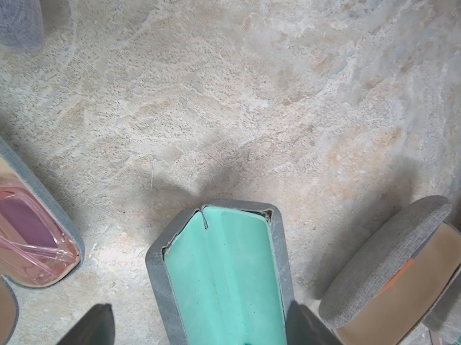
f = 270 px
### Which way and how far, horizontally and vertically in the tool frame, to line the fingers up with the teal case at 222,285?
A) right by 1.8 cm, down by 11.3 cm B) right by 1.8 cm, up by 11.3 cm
A) right by 1.8 cm, down by 11.3 cm

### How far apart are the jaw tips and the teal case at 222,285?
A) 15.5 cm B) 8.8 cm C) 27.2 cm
A) 15.5 cm

